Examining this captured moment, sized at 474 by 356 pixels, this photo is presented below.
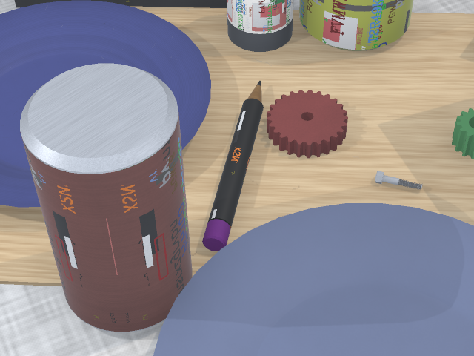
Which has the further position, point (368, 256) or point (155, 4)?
point (155, 4)

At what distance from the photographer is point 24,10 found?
585 mm

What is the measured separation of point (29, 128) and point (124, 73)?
0.05m

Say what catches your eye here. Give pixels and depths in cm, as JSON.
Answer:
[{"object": "can", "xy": [111, 192], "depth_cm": 35.3}, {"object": "marker", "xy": [234, 173], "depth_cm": 48.6}]

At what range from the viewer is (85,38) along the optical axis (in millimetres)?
577

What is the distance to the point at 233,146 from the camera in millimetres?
502

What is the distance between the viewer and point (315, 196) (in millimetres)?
490

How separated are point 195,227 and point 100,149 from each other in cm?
14.0

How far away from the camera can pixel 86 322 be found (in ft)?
1.41

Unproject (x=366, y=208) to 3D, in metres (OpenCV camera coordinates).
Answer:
(0.069, 0.016, 0.465)

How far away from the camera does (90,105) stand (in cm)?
36.4

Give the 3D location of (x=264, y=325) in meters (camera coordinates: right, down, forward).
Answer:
(0.013, 0.072, 0.427)

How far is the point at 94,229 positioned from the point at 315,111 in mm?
197

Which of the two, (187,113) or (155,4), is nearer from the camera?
(187,113)

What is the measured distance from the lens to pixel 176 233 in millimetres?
399

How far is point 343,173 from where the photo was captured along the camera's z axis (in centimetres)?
50.3

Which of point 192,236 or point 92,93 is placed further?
point 192,236

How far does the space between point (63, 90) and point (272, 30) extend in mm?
227
